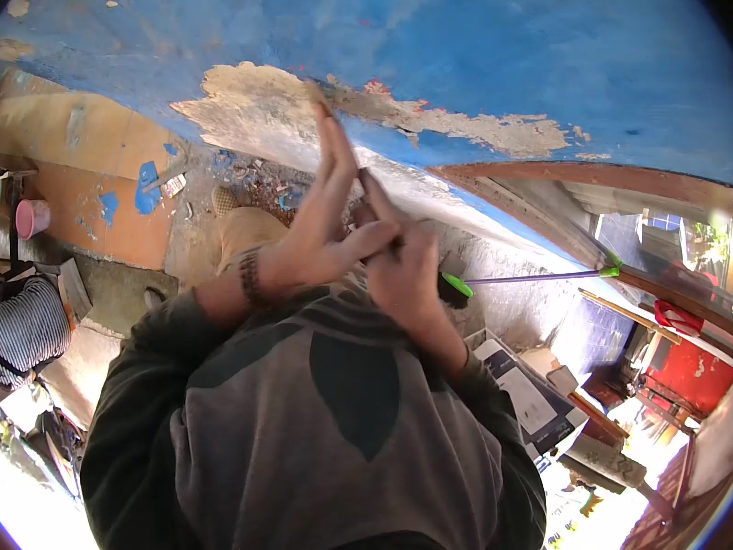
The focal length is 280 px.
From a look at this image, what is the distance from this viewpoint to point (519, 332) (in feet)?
5.864

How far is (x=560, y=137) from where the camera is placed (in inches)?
5.69

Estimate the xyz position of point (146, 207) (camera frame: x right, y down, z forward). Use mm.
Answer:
(-987, -299, 962)

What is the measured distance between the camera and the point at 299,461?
0.433 feet

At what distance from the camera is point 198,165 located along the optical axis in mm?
968

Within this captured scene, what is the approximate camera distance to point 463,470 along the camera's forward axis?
162 millimetres

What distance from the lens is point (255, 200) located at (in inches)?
42.39

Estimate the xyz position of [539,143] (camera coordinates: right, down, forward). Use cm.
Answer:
(13.6, -10.0, 17.2)

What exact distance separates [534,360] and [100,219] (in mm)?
2975

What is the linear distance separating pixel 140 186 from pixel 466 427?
1415 mm

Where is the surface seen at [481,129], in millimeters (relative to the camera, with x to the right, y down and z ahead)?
(97, -119, 198)

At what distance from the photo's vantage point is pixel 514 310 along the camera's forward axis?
1.683m

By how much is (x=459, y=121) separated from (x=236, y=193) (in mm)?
1062

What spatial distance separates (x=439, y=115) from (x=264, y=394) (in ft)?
0.816

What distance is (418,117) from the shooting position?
0.733ft

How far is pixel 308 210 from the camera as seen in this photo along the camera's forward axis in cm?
23.6
